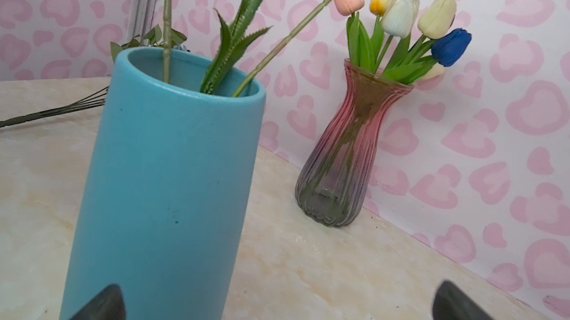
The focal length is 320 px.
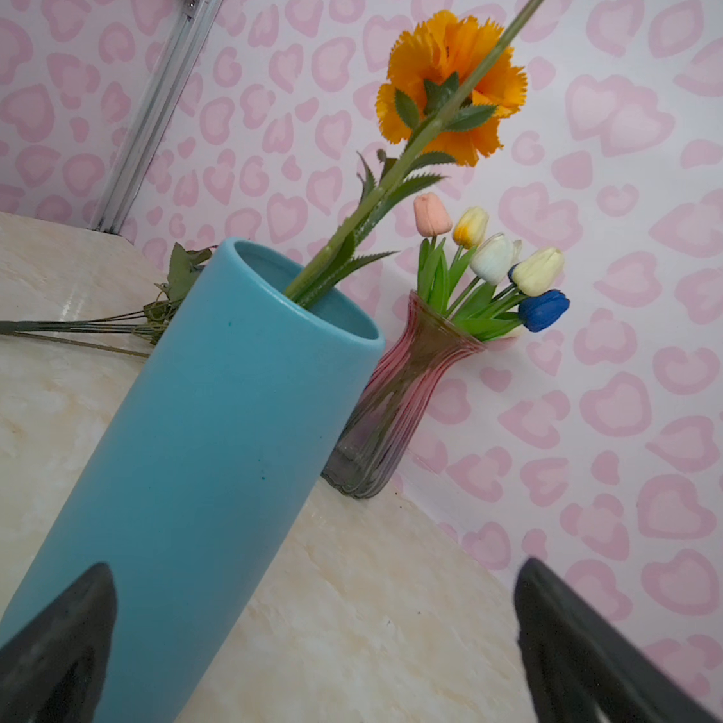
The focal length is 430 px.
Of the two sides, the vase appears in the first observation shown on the left.
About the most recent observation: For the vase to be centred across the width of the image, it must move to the right.
